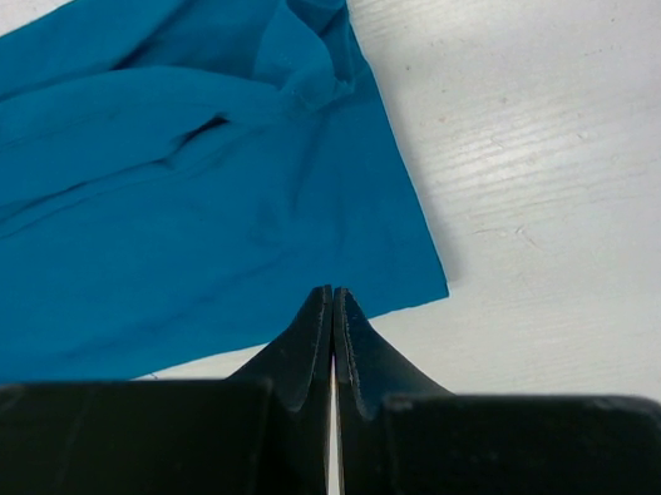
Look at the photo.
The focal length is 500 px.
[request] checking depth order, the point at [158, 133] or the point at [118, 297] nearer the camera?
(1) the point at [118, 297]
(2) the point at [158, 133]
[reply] 2
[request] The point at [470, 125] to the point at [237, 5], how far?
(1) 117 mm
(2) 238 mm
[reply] 1
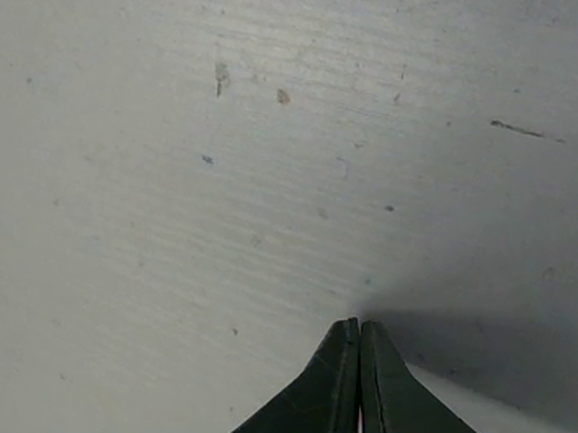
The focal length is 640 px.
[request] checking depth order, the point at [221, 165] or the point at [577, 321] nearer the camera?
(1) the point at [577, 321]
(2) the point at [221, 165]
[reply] 1
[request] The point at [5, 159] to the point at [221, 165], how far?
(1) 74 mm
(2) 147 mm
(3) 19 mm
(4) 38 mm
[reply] 1
